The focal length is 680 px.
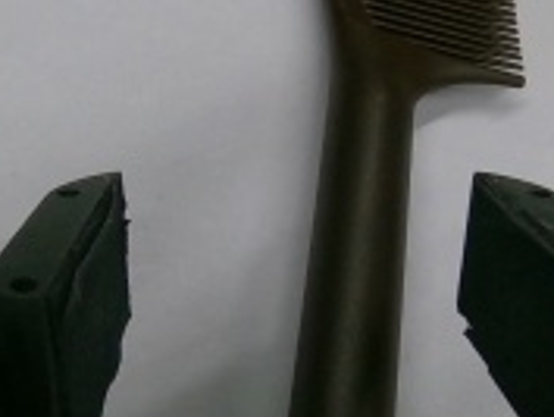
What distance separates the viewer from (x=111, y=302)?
93mm

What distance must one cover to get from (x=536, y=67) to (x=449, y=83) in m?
0.030

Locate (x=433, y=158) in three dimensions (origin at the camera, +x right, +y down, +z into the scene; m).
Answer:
(0.036, -0.011, 0.157)

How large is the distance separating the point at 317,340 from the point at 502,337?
0.037m

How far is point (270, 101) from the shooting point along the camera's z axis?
6.20 inches

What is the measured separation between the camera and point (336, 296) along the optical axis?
126 mm

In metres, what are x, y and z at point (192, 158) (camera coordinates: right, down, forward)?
(-0.019, -0.011, 0.150)

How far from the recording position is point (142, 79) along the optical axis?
0.510 ft

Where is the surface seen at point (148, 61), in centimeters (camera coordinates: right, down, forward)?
(-3.0, -3.4, 15.8)

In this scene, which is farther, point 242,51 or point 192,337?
point 242,51

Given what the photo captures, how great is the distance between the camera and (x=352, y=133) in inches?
5.64

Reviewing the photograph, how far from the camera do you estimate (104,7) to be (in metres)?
0.161

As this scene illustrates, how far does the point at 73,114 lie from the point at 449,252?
88mm

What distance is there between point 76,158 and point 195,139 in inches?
1.03

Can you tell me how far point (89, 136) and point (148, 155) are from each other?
14 millimetres

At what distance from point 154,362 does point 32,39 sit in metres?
0.080

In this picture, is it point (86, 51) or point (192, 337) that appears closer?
point (192, 337)

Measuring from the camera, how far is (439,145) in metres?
0.158

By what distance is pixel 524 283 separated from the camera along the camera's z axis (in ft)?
0.295

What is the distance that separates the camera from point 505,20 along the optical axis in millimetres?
169

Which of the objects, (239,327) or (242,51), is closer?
(239,327)
